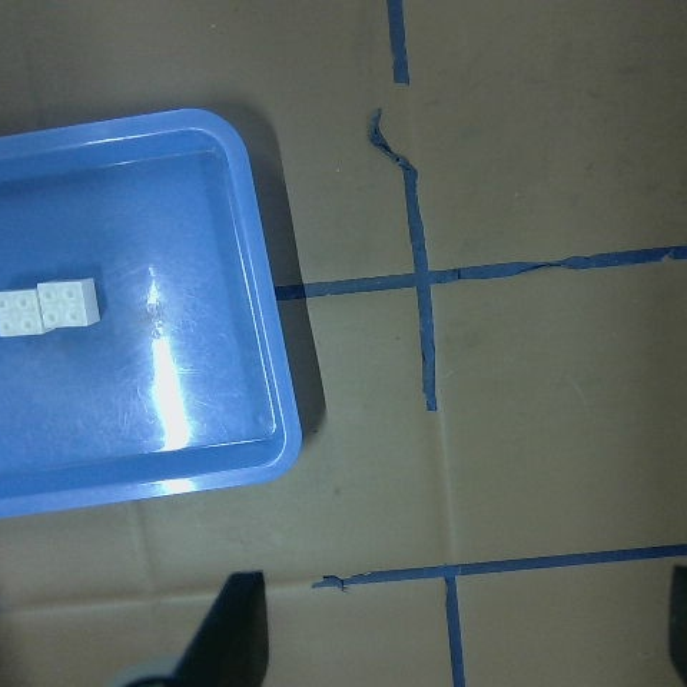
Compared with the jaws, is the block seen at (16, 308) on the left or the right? Left for the block seen at (16, 308).
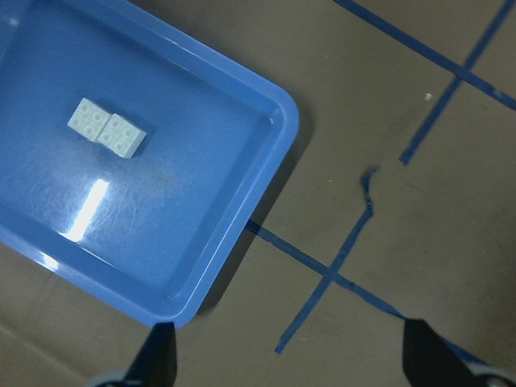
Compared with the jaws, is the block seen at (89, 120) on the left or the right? Left for the block seen at (89, 120).
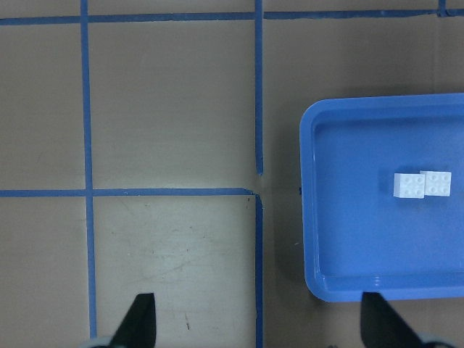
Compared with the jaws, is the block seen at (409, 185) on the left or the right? Right for the block seen at (409, 185).
